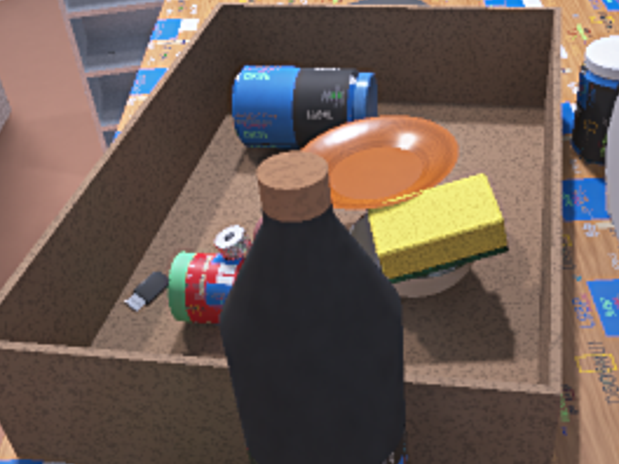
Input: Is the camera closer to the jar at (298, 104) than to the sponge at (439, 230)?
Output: No
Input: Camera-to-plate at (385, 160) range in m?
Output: 0.812
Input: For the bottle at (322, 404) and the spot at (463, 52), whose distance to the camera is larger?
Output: spot at (463, 52)
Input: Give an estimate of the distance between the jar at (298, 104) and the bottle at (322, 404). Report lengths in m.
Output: 0.594
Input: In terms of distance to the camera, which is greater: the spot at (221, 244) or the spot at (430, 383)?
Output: spot at (221, 244)
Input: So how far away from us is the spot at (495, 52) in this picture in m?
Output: 1.004
